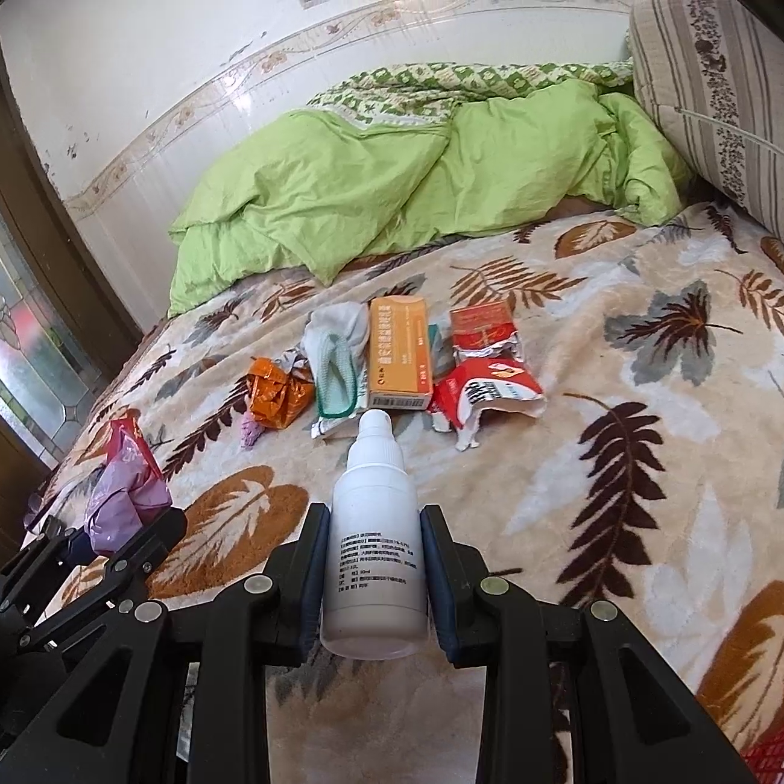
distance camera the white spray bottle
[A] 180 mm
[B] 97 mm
[B]
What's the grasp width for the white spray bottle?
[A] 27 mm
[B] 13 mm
[A]
